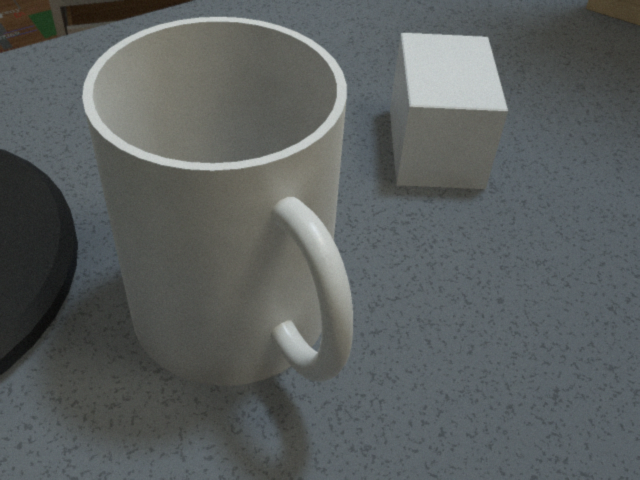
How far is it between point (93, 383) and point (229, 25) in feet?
0.48

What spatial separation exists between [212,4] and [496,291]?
283 mm

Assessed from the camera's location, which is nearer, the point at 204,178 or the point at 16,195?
the point at 204,178

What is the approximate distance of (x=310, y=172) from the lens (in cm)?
22.6

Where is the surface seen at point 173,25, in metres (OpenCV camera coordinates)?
(-0.051, -0.075, 0.259)

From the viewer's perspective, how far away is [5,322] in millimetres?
281

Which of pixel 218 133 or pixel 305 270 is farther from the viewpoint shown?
pixel 218 133

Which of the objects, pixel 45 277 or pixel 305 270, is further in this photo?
pixel 45 277

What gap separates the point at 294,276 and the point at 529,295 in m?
0.12

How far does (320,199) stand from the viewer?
0.789 ft

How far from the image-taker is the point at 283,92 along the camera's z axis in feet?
0.91

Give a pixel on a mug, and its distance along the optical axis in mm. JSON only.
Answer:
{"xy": [229, 217], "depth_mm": 222}

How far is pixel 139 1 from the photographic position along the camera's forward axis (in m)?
1.75

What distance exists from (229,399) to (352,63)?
24.1cm

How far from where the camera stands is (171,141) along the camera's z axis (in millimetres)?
291

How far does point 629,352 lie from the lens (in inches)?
12.13

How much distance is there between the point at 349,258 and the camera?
1.106 feet

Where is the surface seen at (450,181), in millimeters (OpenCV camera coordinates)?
(66, -29, 370)
